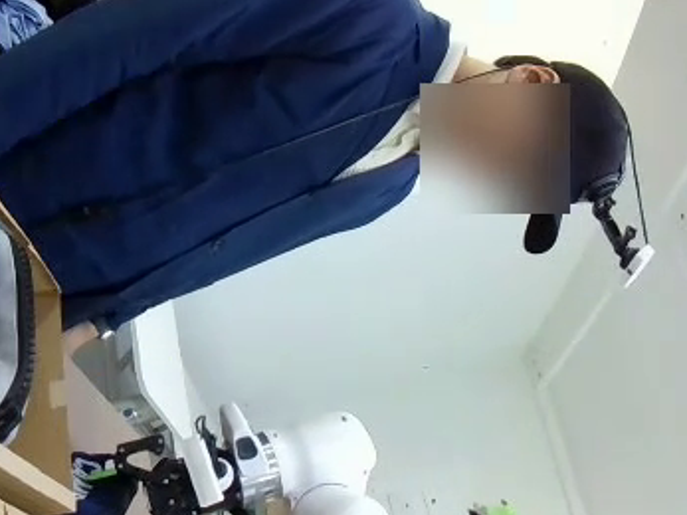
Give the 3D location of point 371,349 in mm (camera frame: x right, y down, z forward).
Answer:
(161, 513, 4025)

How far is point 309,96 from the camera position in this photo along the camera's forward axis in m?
0.80

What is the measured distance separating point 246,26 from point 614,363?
11.007 ft

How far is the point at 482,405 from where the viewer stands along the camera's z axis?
4118mm

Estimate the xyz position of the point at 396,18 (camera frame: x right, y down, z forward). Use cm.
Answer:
(6.6, -27.3, 79.3)

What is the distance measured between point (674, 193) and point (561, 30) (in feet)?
3.38

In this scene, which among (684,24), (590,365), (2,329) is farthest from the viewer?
(590,365)

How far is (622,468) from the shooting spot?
3522 millimetres

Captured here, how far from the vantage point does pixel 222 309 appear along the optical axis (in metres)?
3.70

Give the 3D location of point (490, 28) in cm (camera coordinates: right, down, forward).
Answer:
(76.2, -116.3, 349.6)

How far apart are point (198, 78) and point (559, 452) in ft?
12.28

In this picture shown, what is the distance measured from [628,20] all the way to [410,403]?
8.037 feet

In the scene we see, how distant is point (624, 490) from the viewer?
347.8cm

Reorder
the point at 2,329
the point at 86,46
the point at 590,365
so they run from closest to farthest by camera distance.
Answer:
the point at 2,329, the point at 86,46, the point at 590,365

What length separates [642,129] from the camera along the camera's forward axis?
128.48 inches

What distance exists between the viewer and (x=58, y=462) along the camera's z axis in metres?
0.58

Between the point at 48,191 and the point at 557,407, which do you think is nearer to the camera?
the point at 48,191

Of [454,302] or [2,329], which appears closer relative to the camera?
[2,329]

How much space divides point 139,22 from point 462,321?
342.5 cm

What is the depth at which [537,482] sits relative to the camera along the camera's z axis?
150.24 inches

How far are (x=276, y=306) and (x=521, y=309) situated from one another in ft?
4.54

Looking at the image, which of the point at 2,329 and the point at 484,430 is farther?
the point at 484,430

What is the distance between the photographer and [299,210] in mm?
918
